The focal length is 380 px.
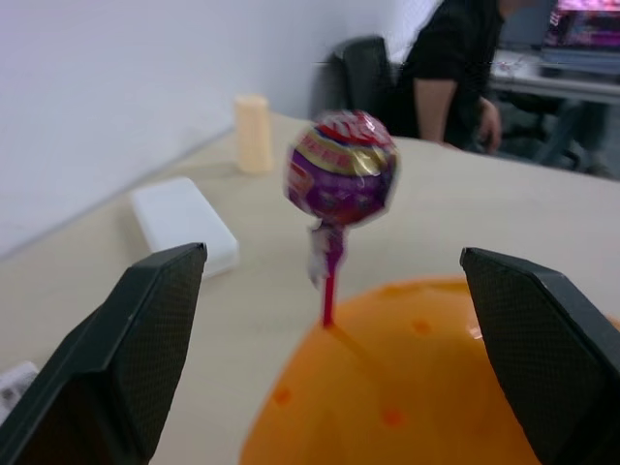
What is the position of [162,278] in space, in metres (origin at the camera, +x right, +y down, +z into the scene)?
(-0.029, 0.009, 0.074)

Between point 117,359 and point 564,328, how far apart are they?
7.3 cm

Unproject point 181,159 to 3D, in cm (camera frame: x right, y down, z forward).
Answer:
(-21.0, -12.3, 62.3)

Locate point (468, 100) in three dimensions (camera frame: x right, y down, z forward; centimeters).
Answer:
(40.8, -34.9, 98.1)

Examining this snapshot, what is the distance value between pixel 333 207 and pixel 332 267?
0.067ft

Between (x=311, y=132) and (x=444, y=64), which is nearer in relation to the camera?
(x=311, y=132)

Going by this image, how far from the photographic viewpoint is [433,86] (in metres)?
0.909

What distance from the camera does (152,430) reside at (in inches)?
2.72

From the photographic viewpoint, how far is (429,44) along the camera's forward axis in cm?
89.2

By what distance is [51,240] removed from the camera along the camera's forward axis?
1.612 feet

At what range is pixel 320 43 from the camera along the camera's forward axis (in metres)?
0.900

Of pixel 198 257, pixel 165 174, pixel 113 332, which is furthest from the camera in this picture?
pixel 165 174

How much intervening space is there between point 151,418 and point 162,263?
0.029 m

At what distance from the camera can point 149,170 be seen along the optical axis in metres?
0.570

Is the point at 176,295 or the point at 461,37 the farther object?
the point at 461,37

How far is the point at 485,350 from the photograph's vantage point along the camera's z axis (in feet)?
0.325

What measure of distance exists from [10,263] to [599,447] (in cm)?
57.1

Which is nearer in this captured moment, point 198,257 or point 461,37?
point 198,257

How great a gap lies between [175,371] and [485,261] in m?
0.075

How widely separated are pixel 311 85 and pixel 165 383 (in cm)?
92.9

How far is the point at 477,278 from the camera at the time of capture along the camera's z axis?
0.317 feet

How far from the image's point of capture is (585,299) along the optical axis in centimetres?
6.9

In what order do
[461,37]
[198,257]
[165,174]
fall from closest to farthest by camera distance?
[198,257] < [165,174] < [461,37]
